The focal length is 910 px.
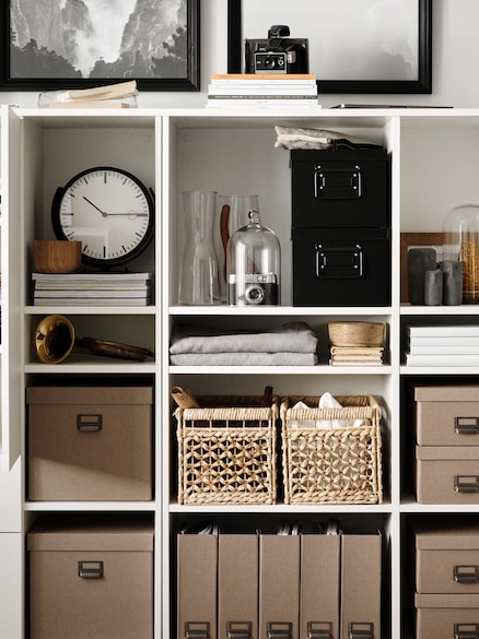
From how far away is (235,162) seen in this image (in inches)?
116

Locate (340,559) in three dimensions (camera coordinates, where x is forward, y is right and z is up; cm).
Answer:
(264, 29, -70)

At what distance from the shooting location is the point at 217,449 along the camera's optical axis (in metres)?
2.68

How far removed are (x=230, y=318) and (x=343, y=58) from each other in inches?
36.0

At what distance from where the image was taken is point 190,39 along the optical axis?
2.92m

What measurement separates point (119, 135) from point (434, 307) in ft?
3.76

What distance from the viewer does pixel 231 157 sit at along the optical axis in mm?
2952

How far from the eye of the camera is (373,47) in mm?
2934

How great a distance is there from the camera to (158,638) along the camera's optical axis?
8.72 ft

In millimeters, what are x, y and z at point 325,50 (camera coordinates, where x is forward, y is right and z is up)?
(2929, 275, 864)

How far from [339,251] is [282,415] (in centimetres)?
51

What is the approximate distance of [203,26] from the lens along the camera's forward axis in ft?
9.64

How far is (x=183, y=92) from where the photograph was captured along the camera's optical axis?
294 centimetres

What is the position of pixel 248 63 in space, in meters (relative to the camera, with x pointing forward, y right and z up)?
(2.69, 0.03, 0.76)

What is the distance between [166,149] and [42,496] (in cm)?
108

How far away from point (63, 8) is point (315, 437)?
159cm

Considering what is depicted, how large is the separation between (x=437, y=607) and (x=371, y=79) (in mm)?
1647

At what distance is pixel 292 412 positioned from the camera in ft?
8.73
